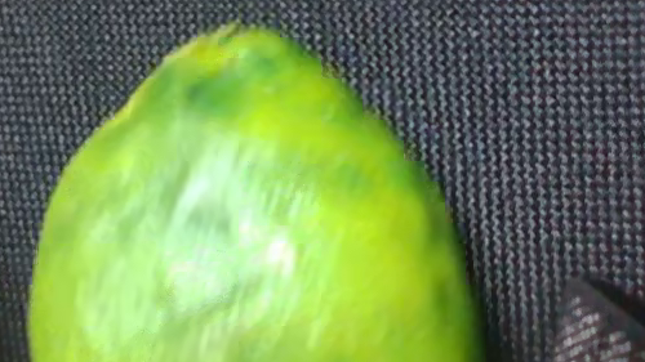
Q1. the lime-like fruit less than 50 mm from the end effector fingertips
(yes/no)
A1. Yes

